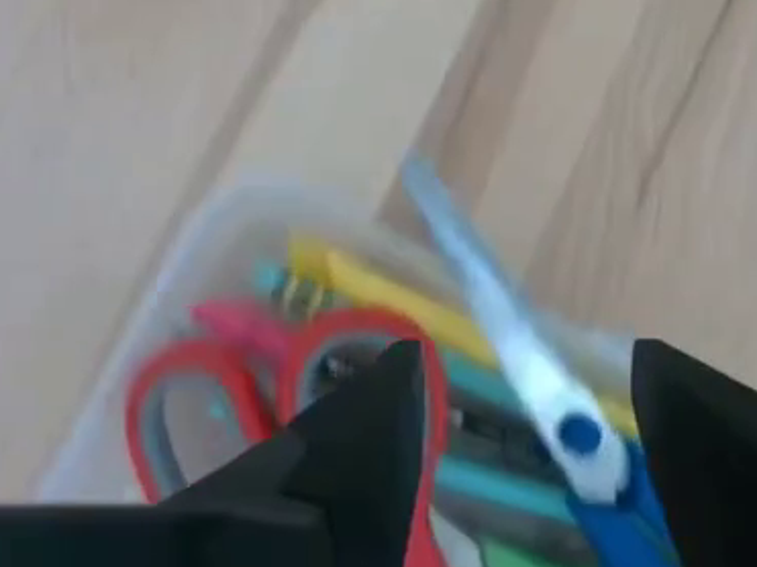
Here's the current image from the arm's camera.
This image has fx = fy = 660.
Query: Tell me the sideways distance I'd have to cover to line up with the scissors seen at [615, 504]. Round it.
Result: 3 cm right
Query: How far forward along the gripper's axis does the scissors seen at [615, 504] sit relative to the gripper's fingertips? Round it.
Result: 4 cm
